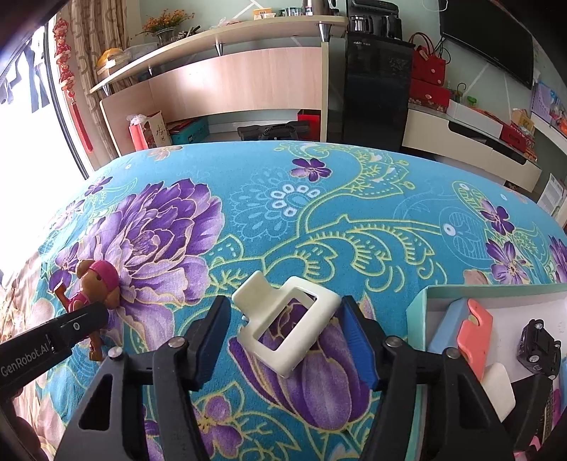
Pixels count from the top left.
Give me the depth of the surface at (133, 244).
About 18 centimetres from the camera.
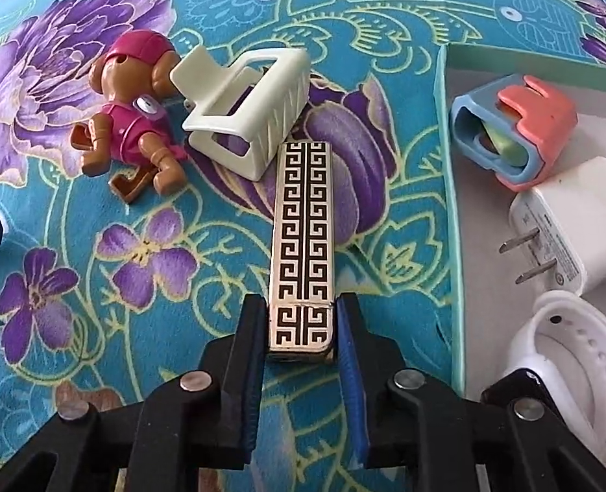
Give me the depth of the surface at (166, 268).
About 14 centimetres from the camera.
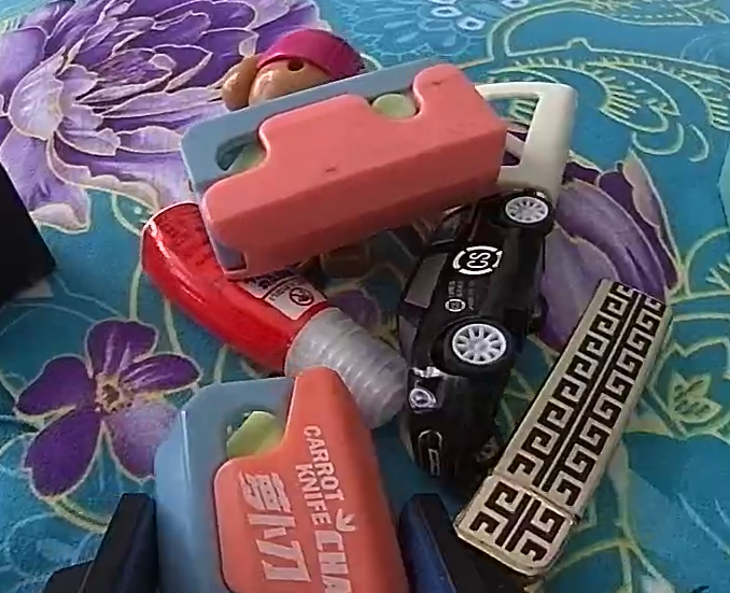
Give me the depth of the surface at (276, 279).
About 15 centimetres from the camera.
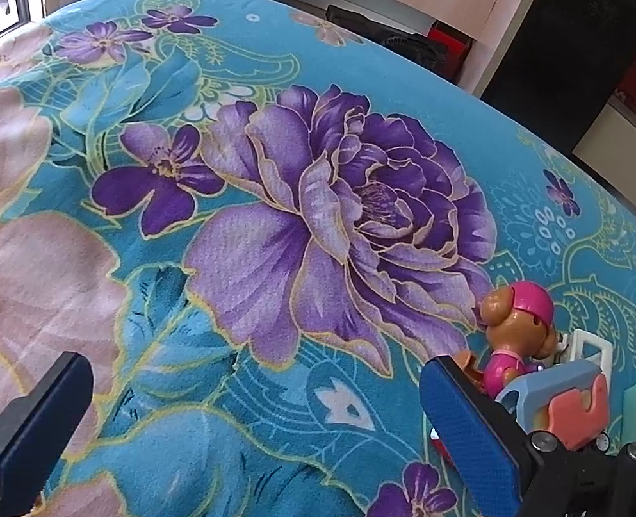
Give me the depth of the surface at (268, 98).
About 25 centimetres from the camera.
